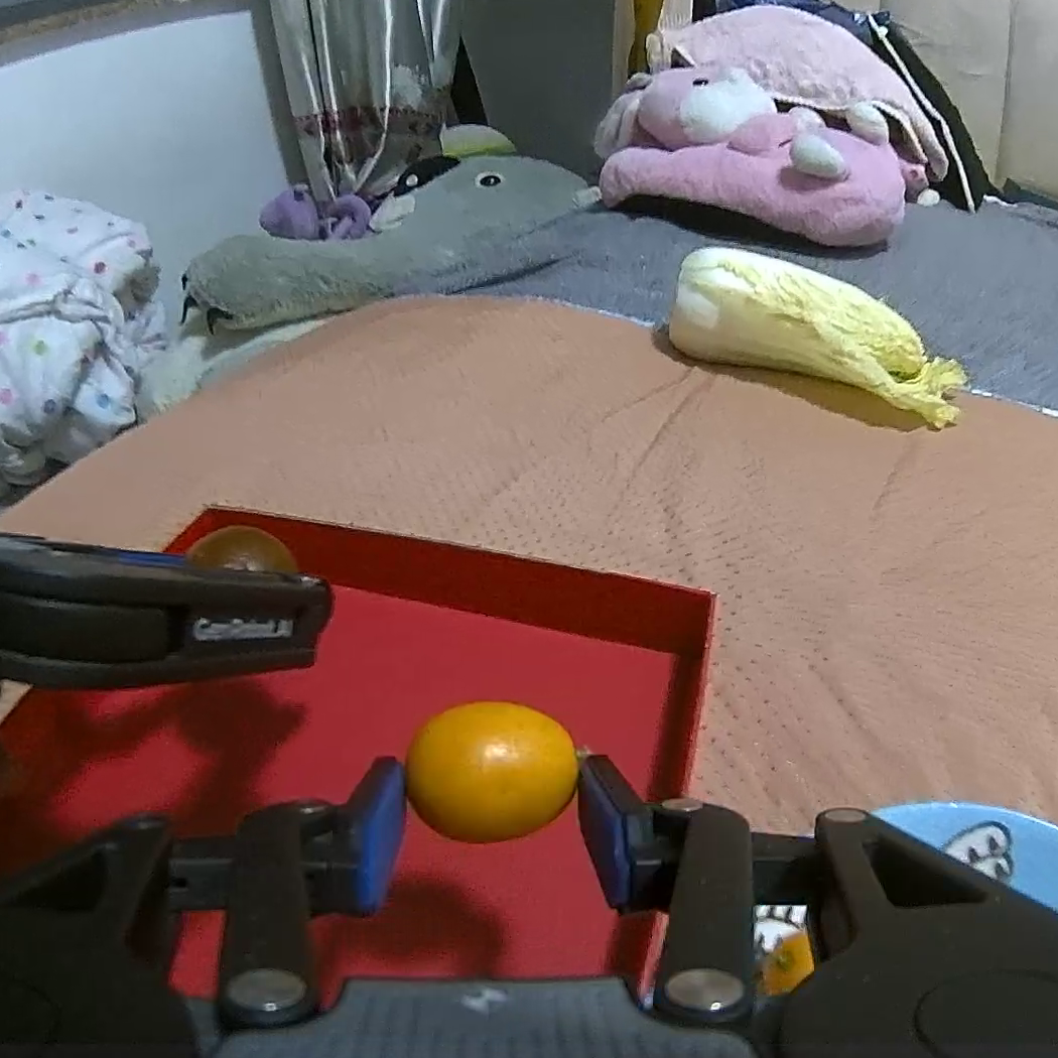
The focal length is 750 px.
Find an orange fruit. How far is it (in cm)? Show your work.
Position in the image: (489, 770)
Opposite edges: (491, 702), (491, 842)
Apparent size = 842 − 702 = 140 px
Physical size ≈ 2.6 cm
Depth = focal length × physical size / apparent size = 750 × 2.6 / 140 = 13.9 cm
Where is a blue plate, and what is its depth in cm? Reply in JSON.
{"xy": [1043, 861], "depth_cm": 19.0}
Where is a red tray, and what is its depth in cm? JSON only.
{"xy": [427, 629], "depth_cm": 31.8}
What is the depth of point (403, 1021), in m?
0.05
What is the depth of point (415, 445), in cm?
42.6
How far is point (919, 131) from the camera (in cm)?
87.2
